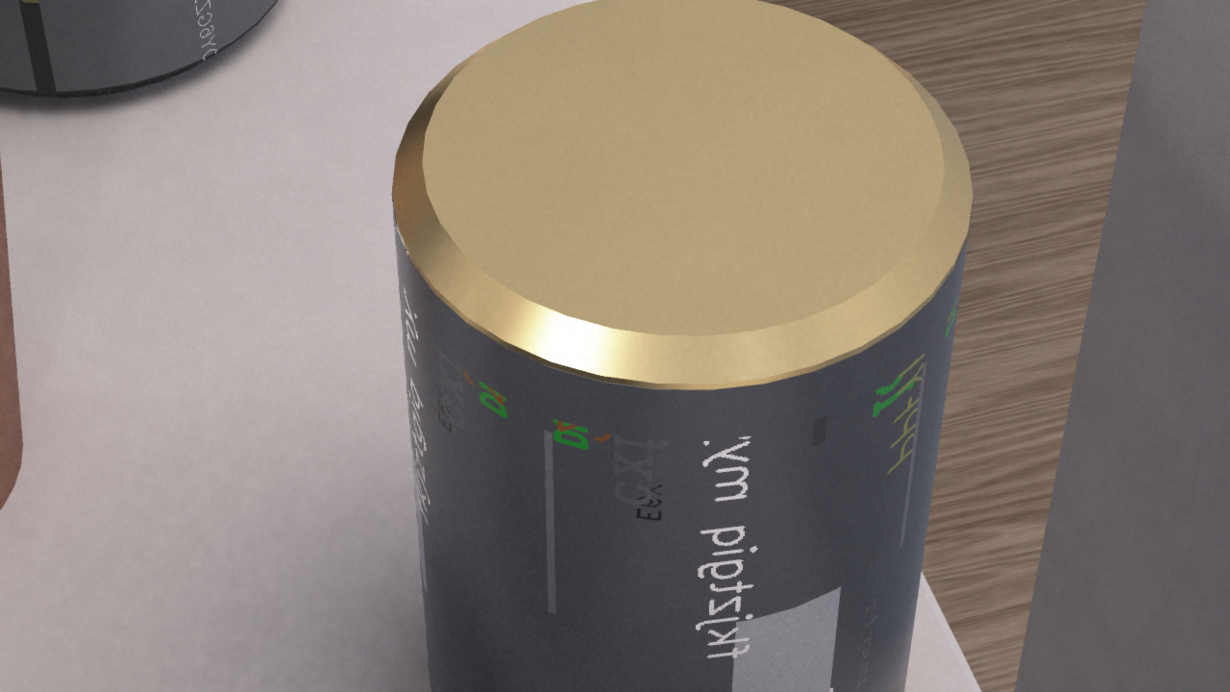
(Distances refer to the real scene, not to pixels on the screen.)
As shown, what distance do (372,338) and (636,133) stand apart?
0.139 m

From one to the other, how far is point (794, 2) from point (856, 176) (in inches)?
68.12

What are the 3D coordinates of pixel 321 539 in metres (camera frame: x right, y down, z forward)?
(-0.048, 0.032, 0.422)

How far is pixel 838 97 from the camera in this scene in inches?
13.04

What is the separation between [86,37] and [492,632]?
7.31 inches

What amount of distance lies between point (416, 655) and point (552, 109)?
0.369ft

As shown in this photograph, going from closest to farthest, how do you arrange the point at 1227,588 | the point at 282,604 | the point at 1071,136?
the point at 282,604 → the point at 1227,588 → the point at 1071,136

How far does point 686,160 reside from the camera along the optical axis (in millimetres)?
322

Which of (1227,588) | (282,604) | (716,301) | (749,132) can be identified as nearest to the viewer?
(716,301)

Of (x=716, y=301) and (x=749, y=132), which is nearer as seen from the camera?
(x=716, y=301)

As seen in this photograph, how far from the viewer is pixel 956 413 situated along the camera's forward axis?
67.54 inches

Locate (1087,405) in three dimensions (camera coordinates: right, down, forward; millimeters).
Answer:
(183, 23, 988)

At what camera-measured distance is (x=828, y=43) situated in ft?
1.112

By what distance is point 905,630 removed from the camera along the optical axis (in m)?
0.367

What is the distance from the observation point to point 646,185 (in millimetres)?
319

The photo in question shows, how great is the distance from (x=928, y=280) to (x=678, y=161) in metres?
0.035

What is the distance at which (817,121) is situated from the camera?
1.076 feet

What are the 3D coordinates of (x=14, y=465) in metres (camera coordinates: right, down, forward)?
(-0.100, 0.020, 0.428)

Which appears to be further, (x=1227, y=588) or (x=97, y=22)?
(x=1227, y=588)

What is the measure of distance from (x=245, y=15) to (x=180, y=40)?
0.016 metres

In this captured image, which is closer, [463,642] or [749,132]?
[749,132]

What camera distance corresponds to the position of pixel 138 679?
40.2 centimetres

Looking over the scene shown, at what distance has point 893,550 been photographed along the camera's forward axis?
0.344 meters
